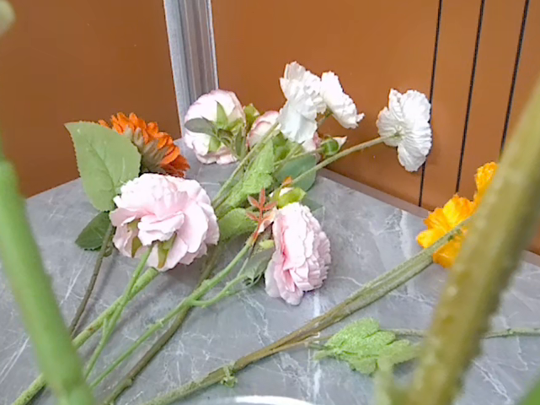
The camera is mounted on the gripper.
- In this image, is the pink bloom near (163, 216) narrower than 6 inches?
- yes
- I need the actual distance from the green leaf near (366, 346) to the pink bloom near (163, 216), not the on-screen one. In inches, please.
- ~6 inches
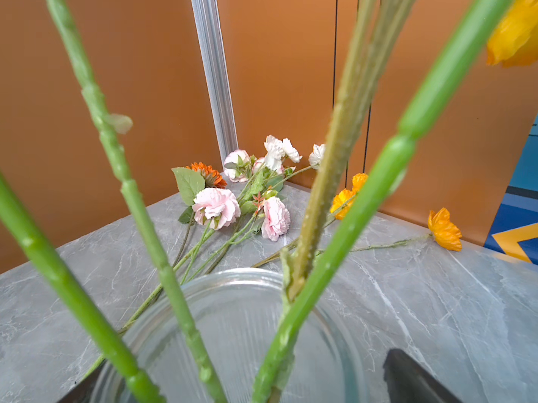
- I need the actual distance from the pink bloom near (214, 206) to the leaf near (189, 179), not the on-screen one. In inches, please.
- ~6 inches
